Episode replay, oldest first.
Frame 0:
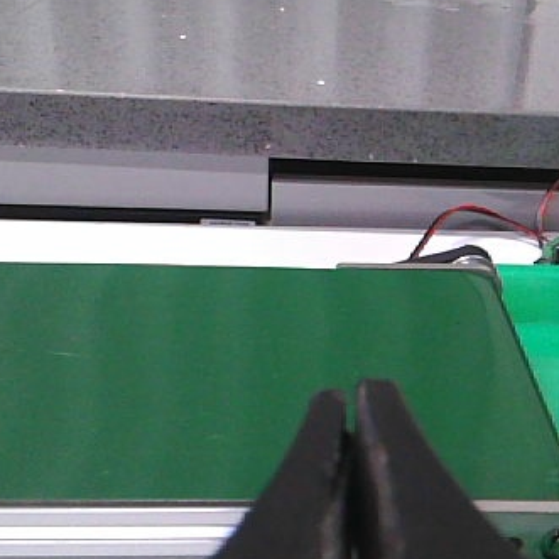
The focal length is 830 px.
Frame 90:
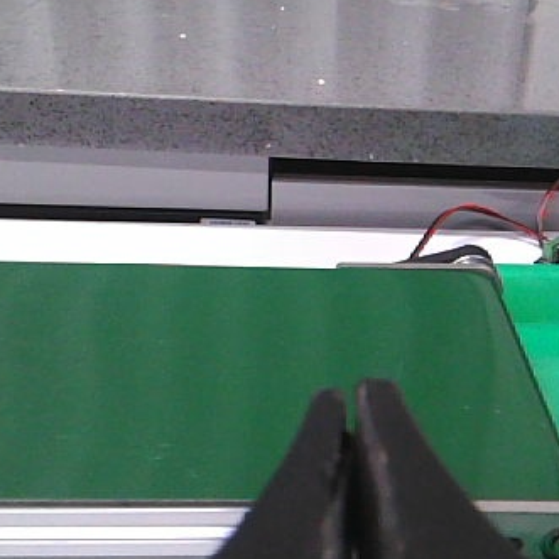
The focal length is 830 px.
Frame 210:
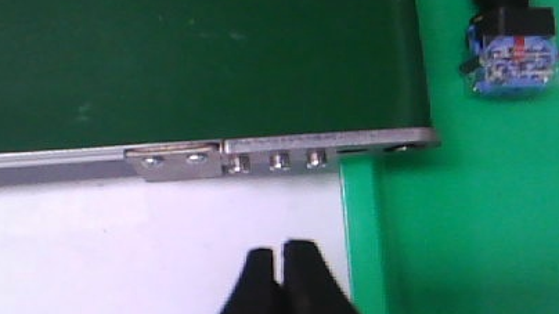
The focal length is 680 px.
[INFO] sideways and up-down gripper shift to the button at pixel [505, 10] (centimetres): 9.6 right, 0.7 up
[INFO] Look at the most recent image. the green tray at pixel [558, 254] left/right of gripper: right
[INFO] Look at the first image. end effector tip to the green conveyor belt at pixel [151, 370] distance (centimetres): 21.4
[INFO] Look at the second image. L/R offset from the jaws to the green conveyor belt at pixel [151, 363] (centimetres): 7.9 left
